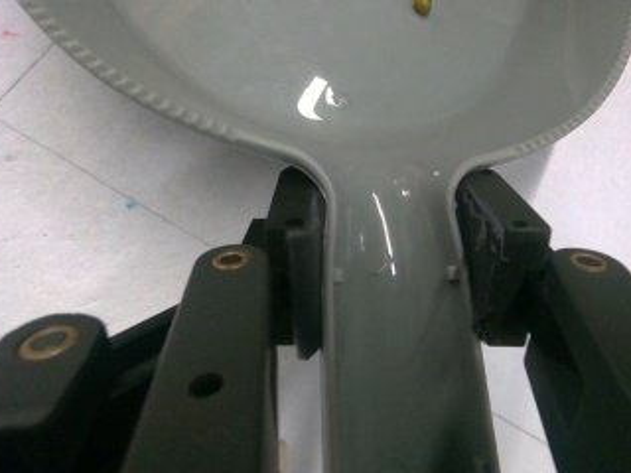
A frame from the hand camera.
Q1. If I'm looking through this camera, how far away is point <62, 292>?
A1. 114 millimetres

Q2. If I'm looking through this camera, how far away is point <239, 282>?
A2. 70 millimetres

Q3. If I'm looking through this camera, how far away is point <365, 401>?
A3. 80 millimetres

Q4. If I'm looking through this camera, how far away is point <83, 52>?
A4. 82 millimetres

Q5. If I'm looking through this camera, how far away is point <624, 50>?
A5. 103 millimetres

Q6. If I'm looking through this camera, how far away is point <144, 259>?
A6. 118 millimetres

